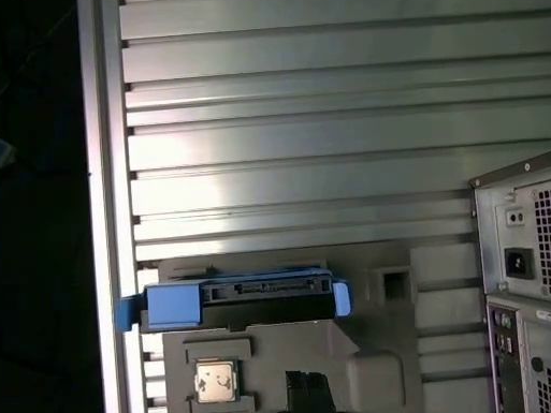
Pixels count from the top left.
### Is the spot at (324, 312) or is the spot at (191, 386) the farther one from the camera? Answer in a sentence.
Comparing the spot at (191, 386) and the spot at (324, 312), the more distant object is the spot at (191, 386).

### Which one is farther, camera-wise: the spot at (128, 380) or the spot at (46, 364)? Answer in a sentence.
From the camera's viewpoint, the farther of the spot at (128, 380) and the spot at (46, 364) is the spot at (46, 364).

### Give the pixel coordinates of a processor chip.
(215, 379)

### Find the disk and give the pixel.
(257, 303)

